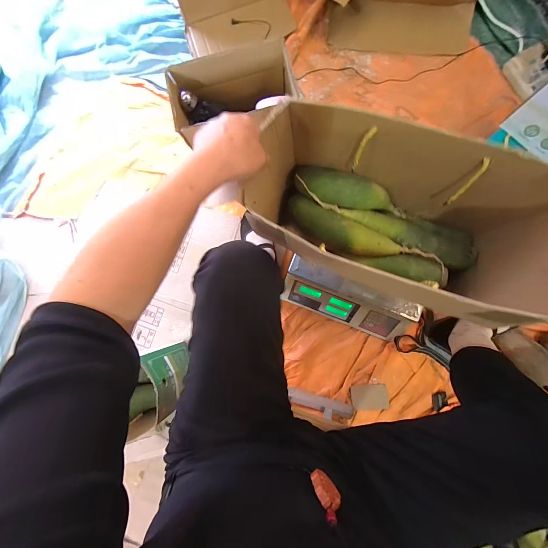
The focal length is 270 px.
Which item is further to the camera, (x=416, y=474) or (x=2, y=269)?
(x=2, y=269)

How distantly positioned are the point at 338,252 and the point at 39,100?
3.697 ft

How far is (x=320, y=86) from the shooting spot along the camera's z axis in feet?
2.666

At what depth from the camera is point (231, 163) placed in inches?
10.92

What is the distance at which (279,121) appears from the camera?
331mm

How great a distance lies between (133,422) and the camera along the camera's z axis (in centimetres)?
59.9

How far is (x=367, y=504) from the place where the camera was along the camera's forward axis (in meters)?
0.360

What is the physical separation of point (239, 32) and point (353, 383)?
1136mm

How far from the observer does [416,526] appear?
1.102ft

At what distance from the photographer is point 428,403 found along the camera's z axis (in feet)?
2.303

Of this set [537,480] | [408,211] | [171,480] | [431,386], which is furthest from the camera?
[431,386]

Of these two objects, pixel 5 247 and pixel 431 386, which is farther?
pixel 5 247

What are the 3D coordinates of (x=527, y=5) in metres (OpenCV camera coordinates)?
(0.706, -0.747, 0.740)

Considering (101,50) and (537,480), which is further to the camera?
(101,50)

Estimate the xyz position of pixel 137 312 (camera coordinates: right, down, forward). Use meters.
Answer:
(-0.125, 0.035, 0.244)

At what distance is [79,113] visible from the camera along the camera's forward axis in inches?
34.64

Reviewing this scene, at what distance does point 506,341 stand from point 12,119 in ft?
5.325

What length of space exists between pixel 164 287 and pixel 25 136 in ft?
2.345

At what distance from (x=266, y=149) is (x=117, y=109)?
2.693 feet

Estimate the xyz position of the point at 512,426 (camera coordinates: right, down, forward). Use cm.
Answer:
(31.0, 19.8, 34.5)

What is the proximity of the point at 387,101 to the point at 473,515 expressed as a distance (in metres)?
0.952

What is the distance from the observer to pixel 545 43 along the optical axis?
2.417 ft

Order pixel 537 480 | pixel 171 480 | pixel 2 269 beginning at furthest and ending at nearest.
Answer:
pixel 2 269 → pixel 171 480 → pixel 537 480
